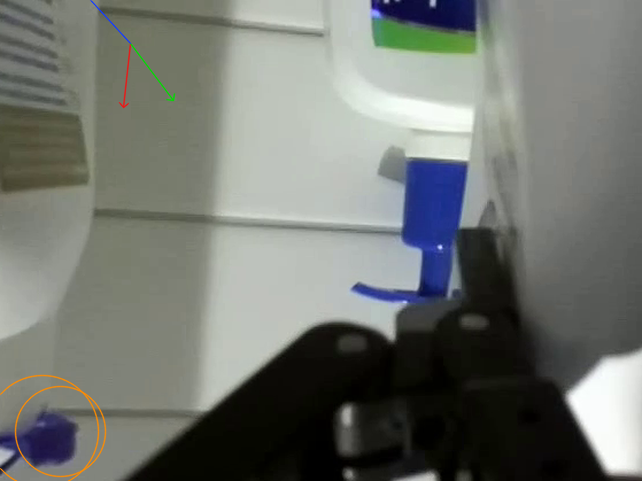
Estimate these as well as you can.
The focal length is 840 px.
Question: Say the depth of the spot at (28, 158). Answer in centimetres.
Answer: 16.8 centimetres.

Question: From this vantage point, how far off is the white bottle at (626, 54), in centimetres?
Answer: 11.9 centimetres.

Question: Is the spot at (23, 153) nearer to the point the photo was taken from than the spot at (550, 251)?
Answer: No.

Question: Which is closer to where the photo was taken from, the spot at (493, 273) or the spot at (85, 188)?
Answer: The spot at (493, 273).

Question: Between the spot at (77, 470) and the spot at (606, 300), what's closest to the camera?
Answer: The spot at (606, 300).

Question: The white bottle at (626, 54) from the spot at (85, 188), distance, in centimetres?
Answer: 12.5 centimetres.

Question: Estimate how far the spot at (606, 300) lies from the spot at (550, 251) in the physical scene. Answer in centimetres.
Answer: 1.3 centimetres.

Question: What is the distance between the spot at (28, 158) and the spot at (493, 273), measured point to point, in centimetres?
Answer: 9.2 centimetres.

